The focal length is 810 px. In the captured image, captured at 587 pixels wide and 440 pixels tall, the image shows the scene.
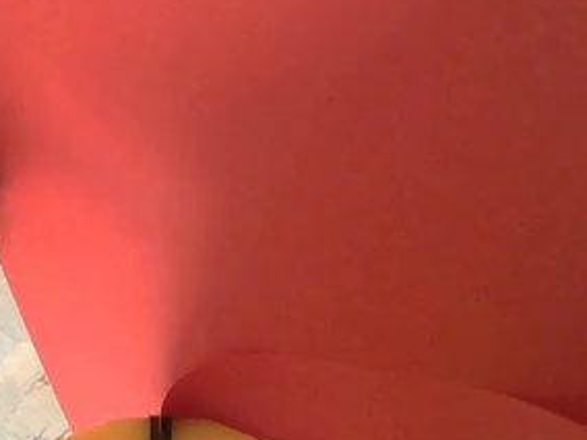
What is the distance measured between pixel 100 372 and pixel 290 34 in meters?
0.06

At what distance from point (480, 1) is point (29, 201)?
63 mm

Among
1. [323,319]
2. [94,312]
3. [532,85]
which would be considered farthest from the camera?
[94,312]

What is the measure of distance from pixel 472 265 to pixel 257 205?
0.02 metres

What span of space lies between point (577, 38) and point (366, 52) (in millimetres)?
14

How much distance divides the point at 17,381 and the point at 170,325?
0.05 meters

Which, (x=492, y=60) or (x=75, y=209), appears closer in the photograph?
(x=492, y=60)

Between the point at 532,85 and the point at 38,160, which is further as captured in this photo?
the point at 38,160

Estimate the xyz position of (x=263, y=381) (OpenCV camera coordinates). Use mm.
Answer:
(-3, 15, 80)

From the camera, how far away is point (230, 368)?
0.08 m

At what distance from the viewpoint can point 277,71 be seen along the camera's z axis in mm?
61

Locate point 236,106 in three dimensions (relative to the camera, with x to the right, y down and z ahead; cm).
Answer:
(-0.5, -0.9, 6.5)

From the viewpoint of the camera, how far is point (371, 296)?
0.07 meters

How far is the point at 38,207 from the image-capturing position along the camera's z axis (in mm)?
94

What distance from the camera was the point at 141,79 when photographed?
0.07 metres

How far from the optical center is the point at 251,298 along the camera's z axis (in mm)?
76

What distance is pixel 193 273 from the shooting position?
0.266 ft

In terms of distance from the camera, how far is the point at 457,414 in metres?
0.07

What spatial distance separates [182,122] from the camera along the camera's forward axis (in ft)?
0.23

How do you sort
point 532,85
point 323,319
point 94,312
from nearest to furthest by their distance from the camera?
1. point 532,85
2. point 323,319
3. point 94,312

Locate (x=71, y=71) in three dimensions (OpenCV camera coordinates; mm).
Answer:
(-22, -15, 77)

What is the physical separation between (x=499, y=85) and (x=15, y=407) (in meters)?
0.10

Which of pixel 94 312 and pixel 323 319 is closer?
pixel 323 319
